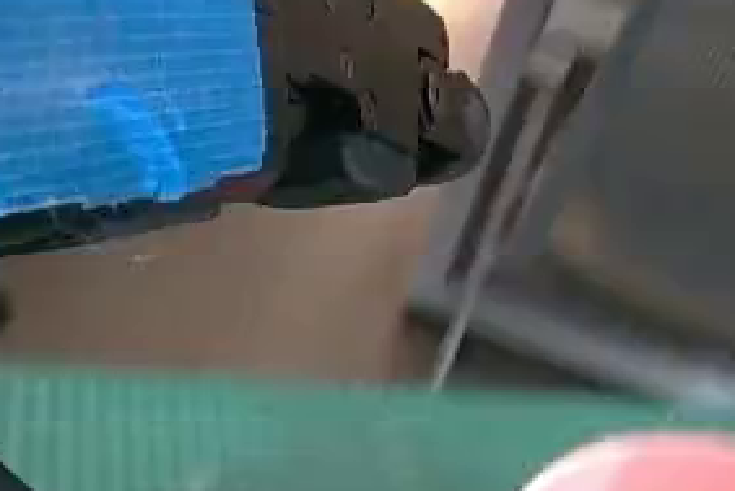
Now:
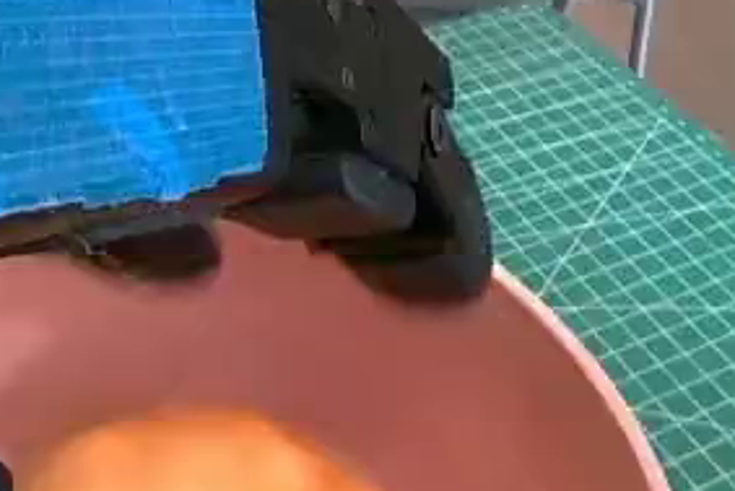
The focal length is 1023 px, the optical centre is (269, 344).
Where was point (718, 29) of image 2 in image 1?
out of view
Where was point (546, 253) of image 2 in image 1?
out of view
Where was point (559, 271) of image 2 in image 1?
out of view
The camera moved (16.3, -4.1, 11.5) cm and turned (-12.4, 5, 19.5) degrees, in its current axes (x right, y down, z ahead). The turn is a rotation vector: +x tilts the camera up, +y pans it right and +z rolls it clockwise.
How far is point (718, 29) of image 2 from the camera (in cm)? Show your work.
In image 1: out of view, so can't triangulate
Depth by eye ≈ 168.2 cm
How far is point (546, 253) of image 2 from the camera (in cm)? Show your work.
In image 1: out of view, so can't triangulate
Depth by eye ≈ 34.6 cm
